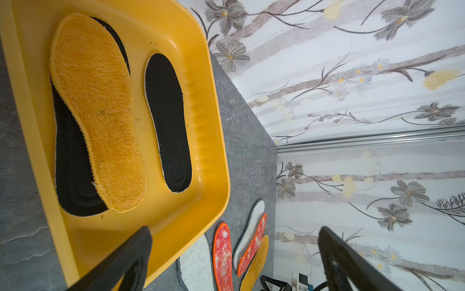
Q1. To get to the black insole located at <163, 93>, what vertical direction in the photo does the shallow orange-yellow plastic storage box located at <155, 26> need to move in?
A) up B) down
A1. B) down

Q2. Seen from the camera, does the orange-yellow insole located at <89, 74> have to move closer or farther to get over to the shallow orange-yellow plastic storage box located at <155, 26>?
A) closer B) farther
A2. B) farther

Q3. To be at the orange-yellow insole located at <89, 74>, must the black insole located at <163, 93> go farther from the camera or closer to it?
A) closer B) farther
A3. A) closer

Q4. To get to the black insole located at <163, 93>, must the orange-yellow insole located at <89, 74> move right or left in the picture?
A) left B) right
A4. B) right

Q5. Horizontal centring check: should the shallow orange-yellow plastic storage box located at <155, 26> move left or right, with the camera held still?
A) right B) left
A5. A) right

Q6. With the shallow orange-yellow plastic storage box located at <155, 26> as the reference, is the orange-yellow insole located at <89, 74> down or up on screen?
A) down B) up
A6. A) down

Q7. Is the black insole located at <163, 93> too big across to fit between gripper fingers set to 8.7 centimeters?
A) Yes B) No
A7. B) No

